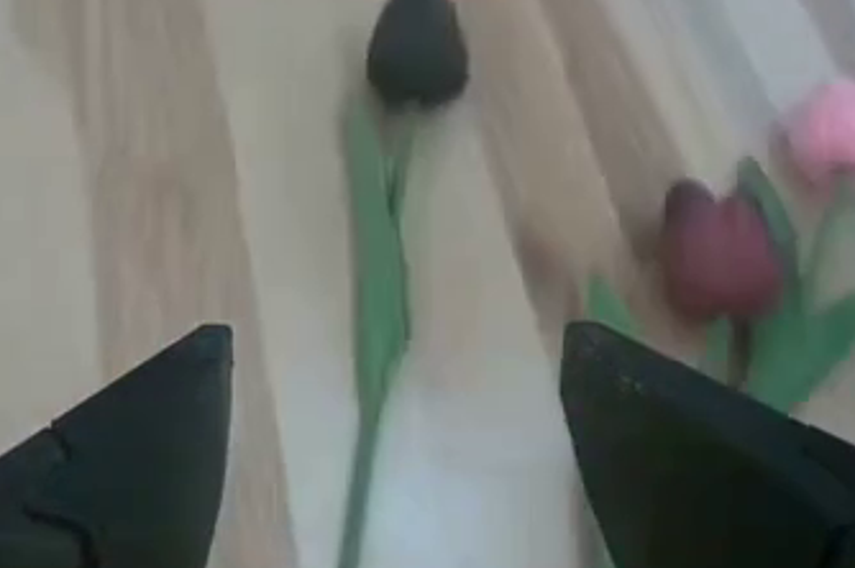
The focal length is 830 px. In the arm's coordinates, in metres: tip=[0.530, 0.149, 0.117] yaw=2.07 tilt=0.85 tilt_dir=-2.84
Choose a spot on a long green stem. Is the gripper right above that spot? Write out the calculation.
Long green stem: at (377, 310)
Going straight down, the gripper lands at: (257, 490)
Error right in the image ≈ 0.033 m
Error up in the image ≈ 0.053 m
Image right, in the arm's axes = (cos(yaw), sin(yaw)) = (cos(2.07), sin(2.07)) = (-0.479, 0.878)
Image up, in the arm's axes = (-sin(yaw), cos(yaw)) = (-0.878, -0.479)
Move = error right × image right + error up × image up = 0.033 × (-0.479, 0.878) + 0.053 × (-0.878, -0.479) = (-0.062, 0.004) m
Target = tip + move = (0.530, 0.149) + (-0.062, 0.004) = (0.468, 0.153) m
Distance to move = √((-0.062)² + 0.004²) = 0.062 m
Lined up (within 0.02 m)? 0.062 ≥ 0.02, so no
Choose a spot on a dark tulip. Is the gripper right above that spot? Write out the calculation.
Dark tulip: at (413, 39)
Going straight down, the gripper lands at: (257, 490)
Error right in the image ≈ 0.041 m
Error up in the image ≈ 0.136 m
Image right, in the arm's axes = (cos(yaw), sin(yaw)) = (cos(2.07), sin(2.07)) = (-0.479, 0.878)
Image up, in the arm's axes = (-sin(yaw), cos(yaw)) = (-0.878, -0.479)
Move = error right × image right + error up × image up = 0.041 × (-0.479, 0.878) + 0.136 × (-0.878, -0.479) = (-0.139, -0.029) m
Target = tip + move = (0.530, 0.149) + (-0.139, -0.029) = (0.391, 0.120) m
Distance to move = √((-0.139)² + (-0.029)²) = 0.142 m
Lined up (within 0.02 m)? 0.142 ≥ 0.02, so no
